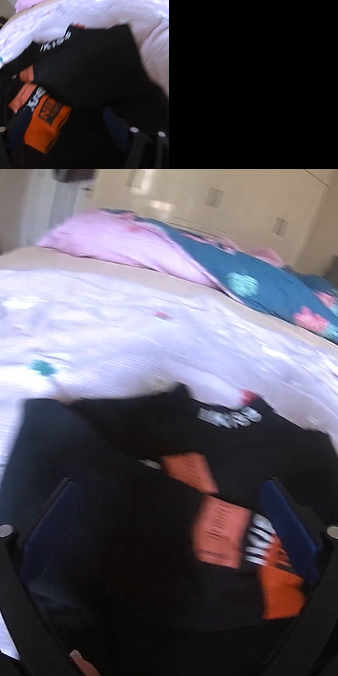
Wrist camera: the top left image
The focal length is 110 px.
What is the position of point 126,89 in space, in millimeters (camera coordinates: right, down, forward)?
(63, 7, 148)

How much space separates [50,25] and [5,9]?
3.04m

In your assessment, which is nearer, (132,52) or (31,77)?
(132,52)

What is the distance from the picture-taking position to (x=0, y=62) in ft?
0.99

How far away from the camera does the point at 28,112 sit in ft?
0.30

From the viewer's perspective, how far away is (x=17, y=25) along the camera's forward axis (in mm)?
448

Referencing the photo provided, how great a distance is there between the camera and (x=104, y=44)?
20.4 cm

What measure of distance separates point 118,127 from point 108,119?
1.9cm

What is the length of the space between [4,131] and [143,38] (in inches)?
10.77

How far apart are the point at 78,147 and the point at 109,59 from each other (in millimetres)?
149

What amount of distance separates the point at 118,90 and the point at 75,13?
33.6cm

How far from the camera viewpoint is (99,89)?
16.3cm

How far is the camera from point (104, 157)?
11.2 cm

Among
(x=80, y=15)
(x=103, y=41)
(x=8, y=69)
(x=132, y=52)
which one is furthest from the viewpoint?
(x=80, y=15)

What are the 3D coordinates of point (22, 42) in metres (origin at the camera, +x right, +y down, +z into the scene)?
(-0.228, -0.158, 0.330)

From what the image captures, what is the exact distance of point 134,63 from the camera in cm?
16.0

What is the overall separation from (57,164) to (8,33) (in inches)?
26.05

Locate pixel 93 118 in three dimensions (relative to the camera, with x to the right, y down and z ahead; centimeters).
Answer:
(1.4, 4.7, 14.4)

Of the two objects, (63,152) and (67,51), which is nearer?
(63,152)

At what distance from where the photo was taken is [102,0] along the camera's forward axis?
0.34 meters

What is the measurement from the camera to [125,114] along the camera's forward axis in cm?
13.3

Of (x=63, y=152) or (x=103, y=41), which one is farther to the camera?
(x=103, y=41)

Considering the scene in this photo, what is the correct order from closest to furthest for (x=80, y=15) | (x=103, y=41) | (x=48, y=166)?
(x=48, y=166), (x=103, y=41), (x=80, y=15)
